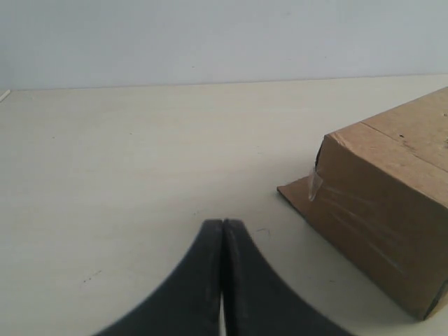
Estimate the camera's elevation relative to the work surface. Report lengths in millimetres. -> 270
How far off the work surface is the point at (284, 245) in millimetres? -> 0
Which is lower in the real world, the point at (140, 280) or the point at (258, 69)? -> point at (140, 280)
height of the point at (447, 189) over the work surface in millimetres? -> 106
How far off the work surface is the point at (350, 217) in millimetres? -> 48
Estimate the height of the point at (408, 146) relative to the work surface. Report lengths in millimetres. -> 106
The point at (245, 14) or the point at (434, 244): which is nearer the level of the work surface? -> point at (434, 244)
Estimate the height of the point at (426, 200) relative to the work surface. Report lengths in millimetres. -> 104
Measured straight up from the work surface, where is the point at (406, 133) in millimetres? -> 105
